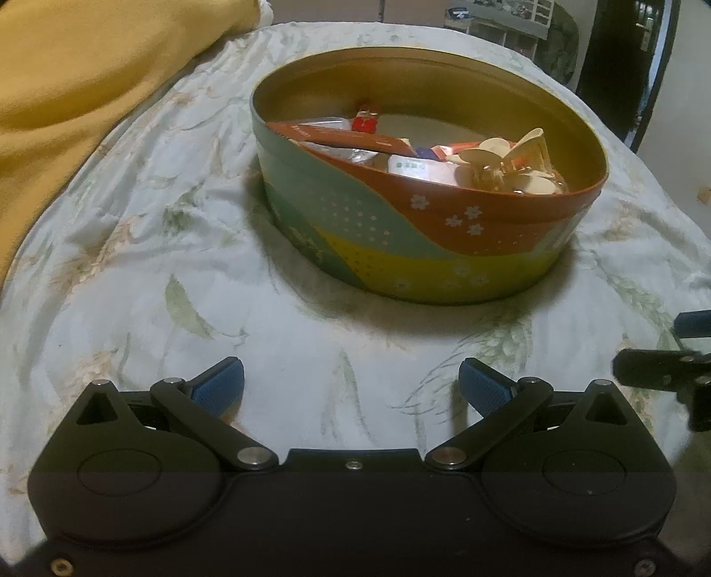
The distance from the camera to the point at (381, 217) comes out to 6.5 in.
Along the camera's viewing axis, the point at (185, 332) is 6.8 in out.
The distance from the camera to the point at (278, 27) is 26.9 in.
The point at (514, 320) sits 7.7 in from the camera.
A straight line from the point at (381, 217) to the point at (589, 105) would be 125.4 in long.
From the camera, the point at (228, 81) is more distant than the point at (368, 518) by 14.5 in.
